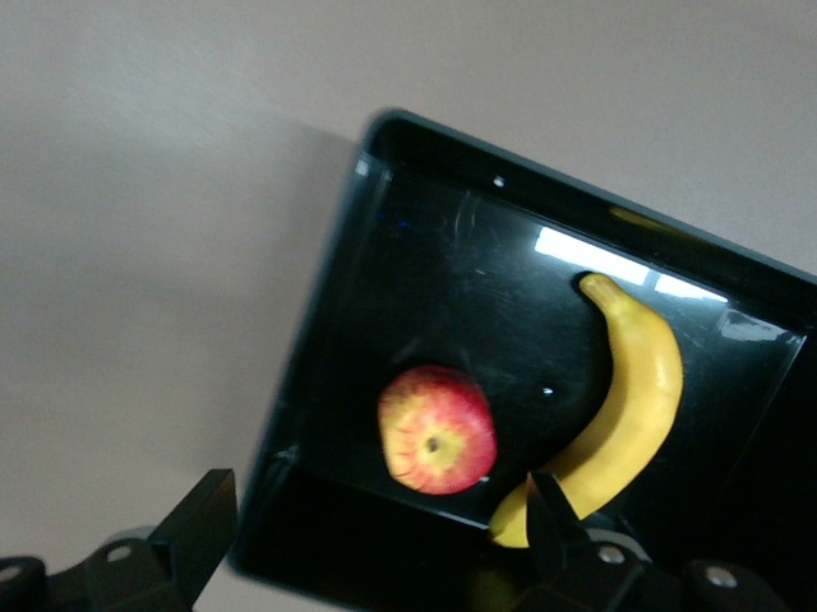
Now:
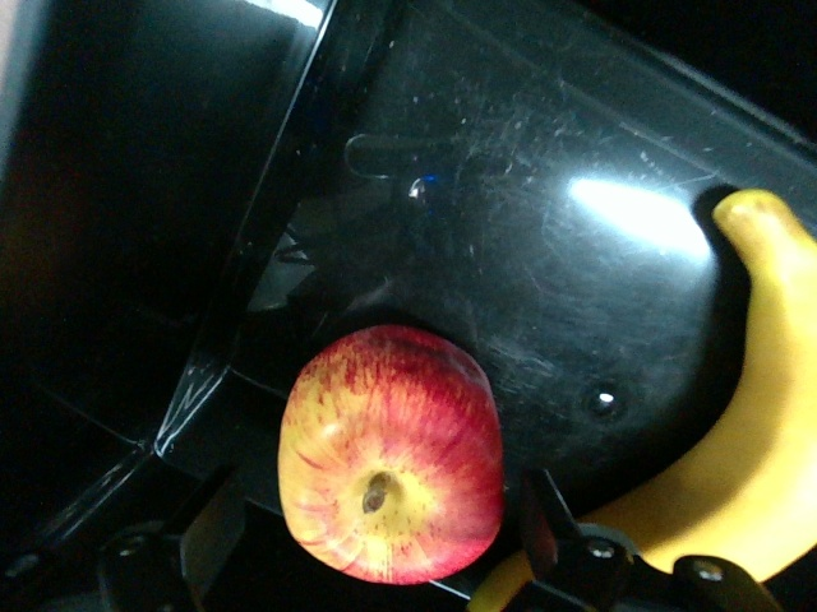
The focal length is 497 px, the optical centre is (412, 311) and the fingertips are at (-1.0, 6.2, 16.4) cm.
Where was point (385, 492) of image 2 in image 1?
[438, 442]
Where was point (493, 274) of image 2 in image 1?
[473, 331]
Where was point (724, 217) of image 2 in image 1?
[584, 287]
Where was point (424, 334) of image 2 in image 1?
[442, 367]
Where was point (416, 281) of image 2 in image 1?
[432, 339]
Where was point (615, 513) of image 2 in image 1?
[562, 457]
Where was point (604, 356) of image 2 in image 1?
[540, 367]
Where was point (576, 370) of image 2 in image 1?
[527, 377]
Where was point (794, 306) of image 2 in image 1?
[624, 327]
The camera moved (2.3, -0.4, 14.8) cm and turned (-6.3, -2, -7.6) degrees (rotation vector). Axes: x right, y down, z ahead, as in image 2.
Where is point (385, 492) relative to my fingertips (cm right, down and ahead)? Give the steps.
In image 1: (438, 442)
Lens distortion: small
Corrected for the turn = (438, 442) rotated by (6.3, 2, 7.6) degrees = (441, 389)
Parallax in y = 389 - 492 = -103 px
Pixels from centre = 389 - 311 = 78 px
Depth = (focal length * move down - pixels from centre * move ahead) / parallax = (497 * (-0.4) - 78 * 14.8) / (-103) = (-198.8 - 1154.4) / (-103) = -1353.2 / (-103) = 13.1 cm
Right of the camera = (x - centre x) * depth / focal length = (385 - 412) * 13.1 / 497 = -0.7 cm
Down from the camera = (y - centre y) * depth / focal length = (492 - 311) * 13.1 / 497 = 4.8 cm
Offset = (right, down, depth) - fingertips = (-0.7, 4.8, 13.1) - (-1.0, 6.2, 16.4) = (0.3, -1.4, -3.3) cm
Would closing now pinch that exact spot? maybe
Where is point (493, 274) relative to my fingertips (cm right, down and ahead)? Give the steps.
In image 1: (473, 331)
Lens distortion: small, but there's too little parallax to triangulate reliably
Depth ≈ 17.5 cm
Right of the camera = (x - centre x) * depth / focal length = (493 - 412) * 17.5 / 497 = 2.9 cm
Down from the camera = (y - centre y) * depth / focal length = (274 - 311) * 17.5 / 497 = -1.3 cm
Offset = (right, down, depth) - fingertips = (2.9, -1.3, 17.5) - (-1.0, 6.2, 16.4) = (3.9, -7.5, 1.1) cm
Would closing now pinch that exact spot? no
